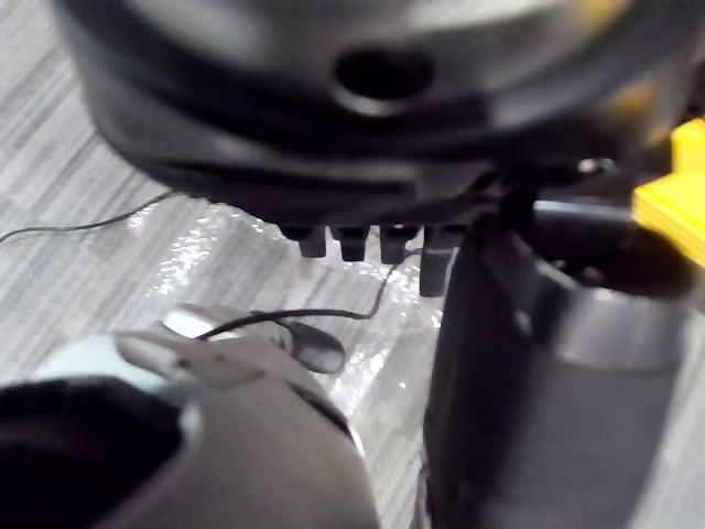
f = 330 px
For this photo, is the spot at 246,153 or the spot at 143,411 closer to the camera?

Looks like the spot at 246,153.

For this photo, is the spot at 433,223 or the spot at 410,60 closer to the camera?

Looks like the spot at 410,60.

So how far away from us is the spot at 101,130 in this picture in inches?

Depth: 2 inches.

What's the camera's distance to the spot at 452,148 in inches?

Maybe 2 inches.

